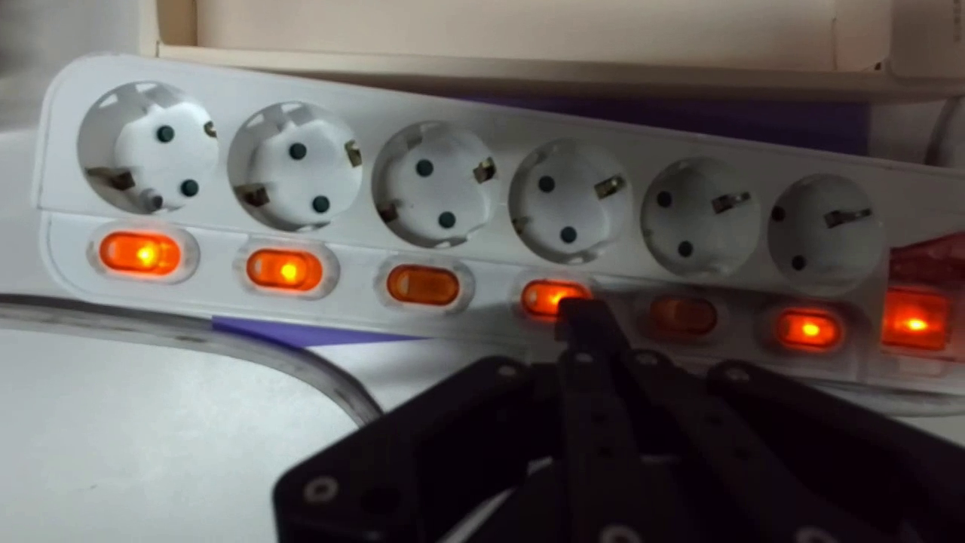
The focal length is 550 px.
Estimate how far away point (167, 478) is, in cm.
20.0
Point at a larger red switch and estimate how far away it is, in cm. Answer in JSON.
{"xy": [914, 320], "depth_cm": 18.6}
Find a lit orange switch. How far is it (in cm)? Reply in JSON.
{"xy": [544, 297], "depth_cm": 17.4}
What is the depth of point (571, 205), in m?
0.180
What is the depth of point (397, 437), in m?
0.098
